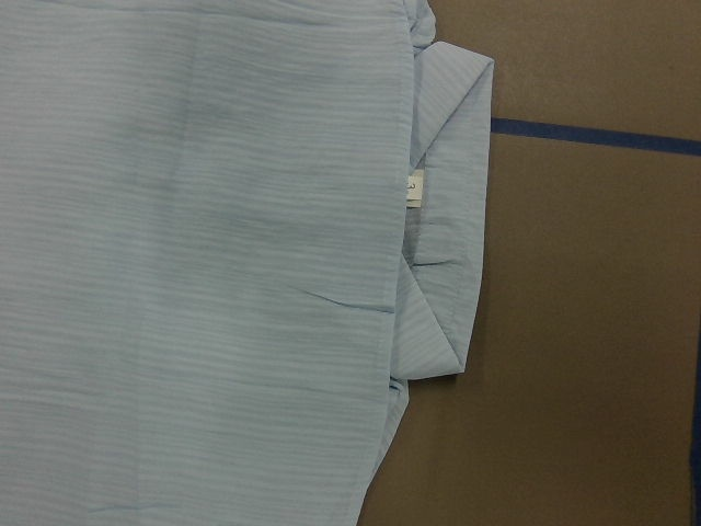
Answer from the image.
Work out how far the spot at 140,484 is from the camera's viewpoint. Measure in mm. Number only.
309
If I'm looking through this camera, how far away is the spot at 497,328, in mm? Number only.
313
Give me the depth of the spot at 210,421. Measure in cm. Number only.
31.1
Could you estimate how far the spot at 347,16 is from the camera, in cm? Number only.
33.6
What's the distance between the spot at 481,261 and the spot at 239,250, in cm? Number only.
15.2
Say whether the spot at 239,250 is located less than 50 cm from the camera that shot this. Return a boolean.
true
